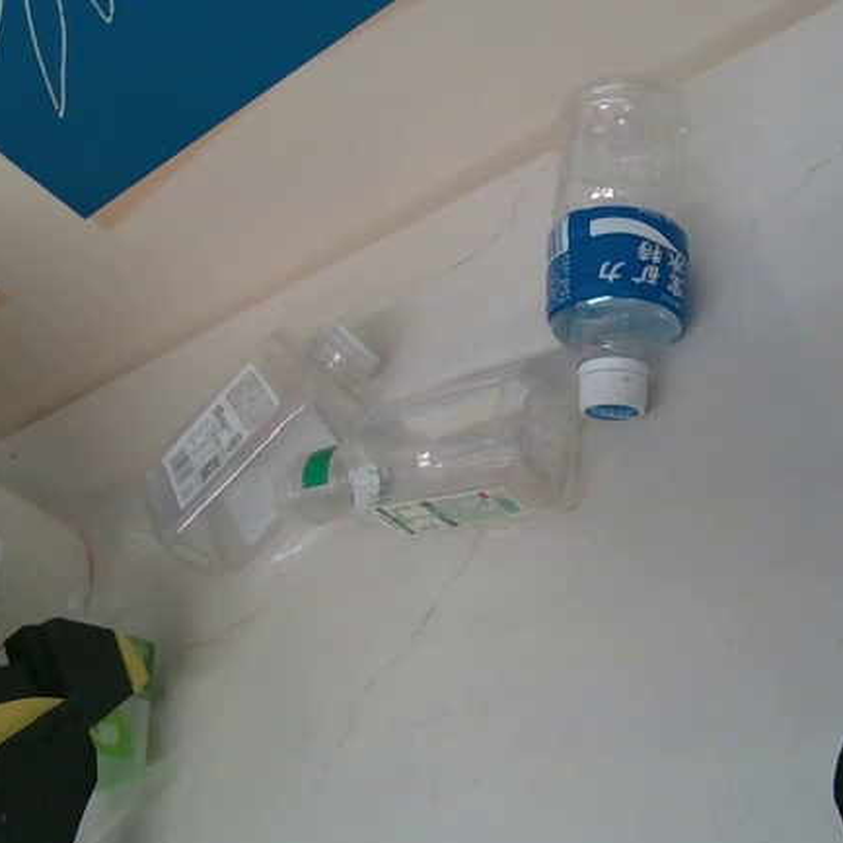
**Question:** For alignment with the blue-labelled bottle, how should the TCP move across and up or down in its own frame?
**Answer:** Right 6.8 cm and up 0.6 cm.

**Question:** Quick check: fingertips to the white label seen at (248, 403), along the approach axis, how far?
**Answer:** About 35.4 cm.

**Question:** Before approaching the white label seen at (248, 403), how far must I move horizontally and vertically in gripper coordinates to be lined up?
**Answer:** Left 12.7 cm and down 9.9 cm.

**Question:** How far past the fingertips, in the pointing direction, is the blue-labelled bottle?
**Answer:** About 27.0 cm.

